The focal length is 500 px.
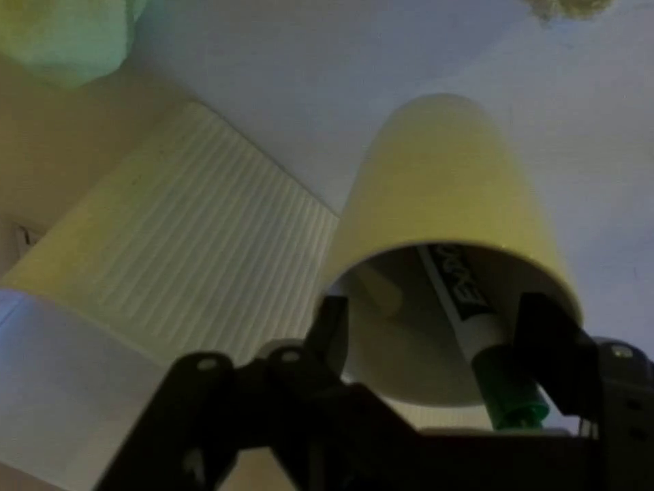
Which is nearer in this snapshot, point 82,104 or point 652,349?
point 82,104

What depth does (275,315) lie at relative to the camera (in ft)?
0.776

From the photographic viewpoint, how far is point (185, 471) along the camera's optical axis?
8.5 cm

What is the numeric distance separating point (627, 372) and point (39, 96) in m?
0.358

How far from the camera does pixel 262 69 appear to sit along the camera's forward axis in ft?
0.910

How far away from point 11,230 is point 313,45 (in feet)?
1.121

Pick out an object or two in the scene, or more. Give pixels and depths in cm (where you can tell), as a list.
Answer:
- green-capped marker [477, 331]: 16.5 cm
- mug [447, 184]

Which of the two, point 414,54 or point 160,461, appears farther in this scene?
point 414,54

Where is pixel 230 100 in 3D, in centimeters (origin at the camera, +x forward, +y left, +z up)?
(29.7, 5.7, 8.5)

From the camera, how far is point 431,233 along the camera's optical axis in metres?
0.134

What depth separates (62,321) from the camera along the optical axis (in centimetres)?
45.6

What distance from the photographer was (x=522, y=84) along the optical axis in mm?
249

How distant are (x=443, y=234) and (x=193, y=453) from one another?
0.264ft

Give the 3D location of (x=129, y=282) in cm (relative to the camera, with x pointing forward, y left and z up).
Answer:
(20.1, 7.9, -1.5)

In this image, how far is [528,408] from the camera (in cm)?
13.7

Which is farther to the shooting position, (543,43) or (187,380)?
(543,43)

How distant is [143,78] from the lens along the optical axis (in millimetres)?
301
